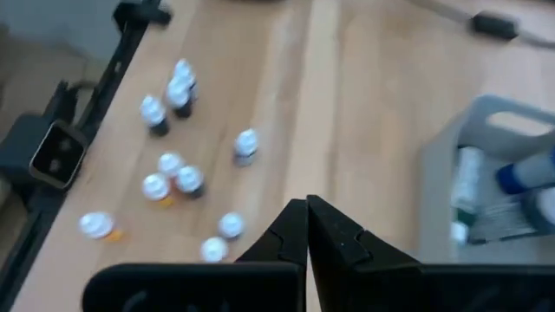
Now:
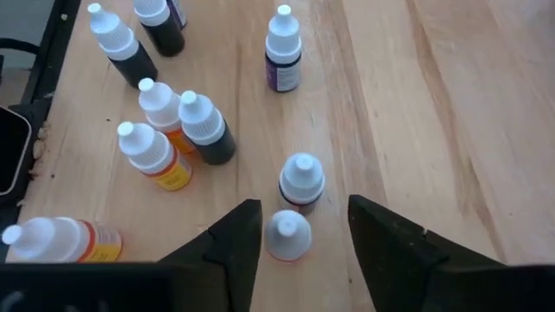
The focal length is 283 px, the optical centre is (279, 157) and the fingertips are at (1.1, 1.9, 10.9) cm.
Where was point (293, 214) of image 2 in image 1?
[220, 242]
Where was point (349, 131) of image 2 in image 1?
[272, 200]
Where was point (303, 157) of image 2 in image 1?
[232, 216]
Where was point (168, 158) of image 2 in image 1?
[166, 194]
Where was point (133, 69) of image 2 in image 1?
[157, 129]
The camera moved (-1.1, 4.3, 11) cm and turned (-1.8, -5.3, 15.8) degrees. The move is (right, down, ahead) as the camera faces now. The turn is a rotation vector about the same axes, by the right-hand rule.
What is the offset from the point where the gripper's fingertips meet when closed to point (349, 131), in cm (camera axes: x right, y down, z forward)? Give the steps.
Same point in image 1: (272, 200)
Lens distortion: small
Corrected for the turn = (272, 200) rotated by (1.8, 5.3, -15.8) degrees = (309, 188)
Disparity in y = 188 − 131 = 57 px
Pixels from centre = 188 − 157 = 31 px
Depth = (focal length × move down − pixels from centre × move ahead) ÷ disparity = (283 × 4.3 − 31 × 11) ÷ 57 = (1216.9 − 341) ÷ 57 = 875.9 ÷ 57 = 15.4 cm
Right of the camera = (x − centre x) × depth ÷ focal length = (349 − 279) × 15.4 ÷ 283 = 3.8 cm
Down from the camera = (y − centre y) × depth ÷ focal length = (131 − 157) × 15.4 ÷ 283 = -1.4 cm
Offset = (right, down, depth) − fingertips = (3.8, -1.4, 15.4) − (1.1, 1.9, 10.9) = (2.7, -3.3, 4.5) cm
Between the fingers? no
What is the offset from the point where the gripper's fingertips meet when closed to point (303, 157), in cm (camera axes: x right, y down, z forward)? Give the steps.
Same point in image 1: (232, 216)
Lens distortion: small
Corrected for the turn = (232, 216) rotated by (1.8, 5.3, -15.8) degrees = (275, 213)
Disparity in y = 213 − 157 = 56 px
Pixels from centre = 213 − 157 = 56 px
Depth = (focal length × move down − pixels from centre × move ahead) ÷ disparity = (283 × 4.3 − 56 × 11) ÷ 56 = (1216.9 − 616) ÷ 56 = 600.9 ÷ 56 = 10.7 cm
Right of the camera = (x − centre x) × depth ÷ focal length = (303 − 279) × 10.7 ÷ 283 = 0.9 cm
Down from the camera = (y − centre y) × depth ÷ focal length = (157 − 157) × 10.7 ÷ 283 = 0.0 cm
Offset = (right, down, depth) − fingertips = (0.9, 0.0, 10.7) − (1.1, 1.9, 10.9) = (-0.2, -1.9, -0.2) cm
Between the fingers? maybe
